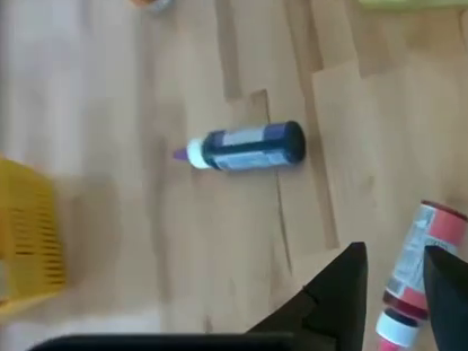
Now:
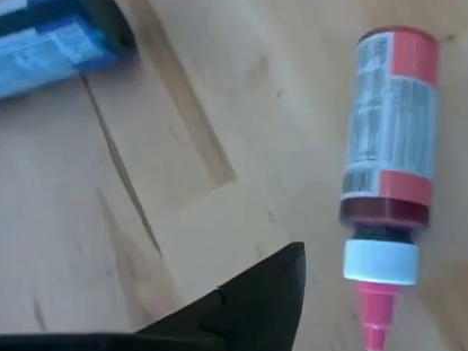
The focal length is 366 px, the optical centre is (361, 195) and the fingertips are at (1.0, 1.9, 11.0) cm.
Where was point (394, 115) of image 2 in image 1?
[422, 258]
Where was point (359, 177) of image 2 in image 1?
[395, 284]
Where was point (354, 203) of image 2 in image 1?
[388, 296]
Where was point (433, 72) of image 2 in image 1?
[458, 237]
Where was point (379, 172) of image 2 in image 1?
[404, 286]
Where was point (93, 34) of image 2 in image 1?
[285, 155]
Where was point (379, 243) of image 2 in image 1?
[395, 322]
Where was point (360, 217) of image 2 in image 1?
[389, 305]
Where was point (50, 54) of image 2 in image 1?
[264, 161]
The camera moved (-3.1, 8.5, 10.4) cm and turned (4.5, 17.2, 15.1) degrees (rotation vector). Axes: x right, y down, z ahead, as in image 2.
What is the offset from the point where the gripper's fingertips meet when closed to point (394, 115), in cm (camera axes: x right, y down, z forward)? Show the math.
Same point in image 1: (422, 258)
Lens distortion: small
With the camera's turn undone = (422, 258) rotated by (-4.5, -17.2, -15.1) degrees = (331, 283)
Parallax in y = 283 - 115 = 168 px
Pixels from centre = 283 - 195 = 88 px
Depth = (focal length * move down - pixels from centre * move ahead) / parallax = (366 * 8.5 - 88 * 10.4) / 168 = (3111 - 915.2) / 168 = 2195.8 / 168 = 13.1 cm
Right of the camera = (x - centre x) * depth / focal length = (394 - 361) * 13.1 / 366 = 1.2 cm
Down from the camera = (y - centre y) * depth / focal length = (115 - 195) * 13.1 / 366 = -2.9 cm
Offset = (right, down, depth) - fingertips = (1.2, -2.9, 13.1) - (1.0, 1.9, 11.0) = (0.2, -4.8, 2.1) cm
Would the fingertips close on that exact spot? no
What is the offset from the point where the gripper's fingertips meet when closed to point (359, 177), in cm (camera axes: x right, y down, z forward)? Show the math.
Same point in image 1: (395, 284)
Lens distortion: small
With the camera's turn undone = (395, 284) rotated by (-4.5, -17.2, -15.1) degrees = (312, 318)
Parallax in y = 318 - 177 = 141 px
Pixels from centre = 318 - 195 = 123 px
Depth = (focal length * move down - pixels from centre * move ahead) / parallax = (366 * 8.5 - 123 * 10.4) / 141 = (3111 - 1279.2) / 141 = 1831.8 / 141 = 13.0 cm
Right of the camera = (x - centre x) * depth / focal length = (359 - 361) * 13.0 / 366 = -0.1 cm
Down from the camera = (y - centre y) * depth / focal length = (177 - 195) * 13.0 / 366 = -0.6 cm
Offset = (right, down, depth) - fingertips = (-0.1, -0.6, 13.0) - (1.0, 1.9, 11.0) = (-1.1, -2.5, 2.0) cm
Would the fingertips close on that exact spot? no
